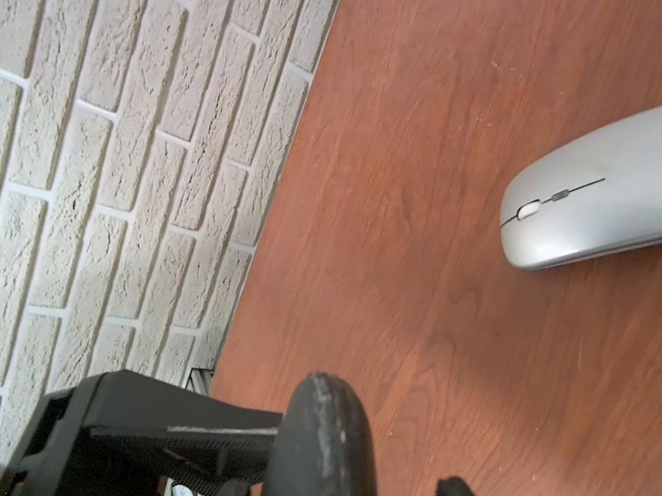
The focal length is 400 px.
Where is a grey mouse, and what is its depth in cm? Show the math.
Pixel: (642, 184)
Opposite edges: (621, 119), (651, 244)
Apparent span = √((651 - 621)² + (244 - 119)²) = 129 px
True span ≈ 5.9 cm
Depth = focal length × true span / apparent span = 400 × 5.9 / 129 = 18.3 cm
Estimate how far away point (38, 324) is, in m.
0.55
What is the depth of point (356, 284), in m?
0.37
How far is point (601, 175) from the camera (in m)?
0.20
